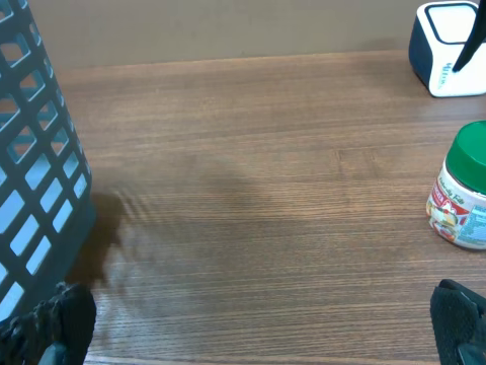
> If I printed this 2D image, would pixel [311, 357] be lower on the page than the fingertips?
Yes
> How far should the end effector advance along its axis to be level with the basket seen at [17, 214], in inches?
Around 4.1 inches
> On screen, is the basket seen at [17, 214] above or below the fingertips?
Above
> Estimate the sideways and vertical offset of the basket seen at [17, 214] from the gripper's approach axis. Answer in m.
Left: 0.154 metres; down: 0.035 metres
